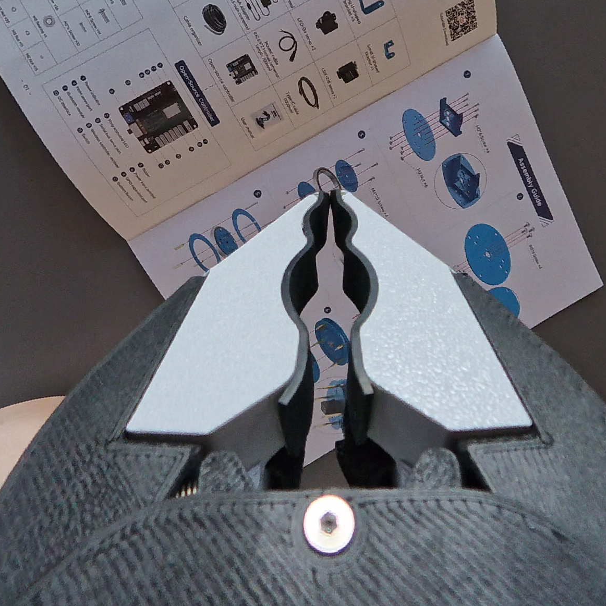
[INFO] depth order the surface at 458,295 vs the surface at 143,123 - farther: The surface at 143,123.
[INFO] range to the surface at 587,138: 0.277 meters.
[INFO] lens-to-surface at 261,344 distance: 0.082 meters.
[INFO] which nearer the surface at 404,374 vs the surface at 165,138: The surface at 404,374.
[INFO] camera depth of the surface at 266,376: 0.077 meters.
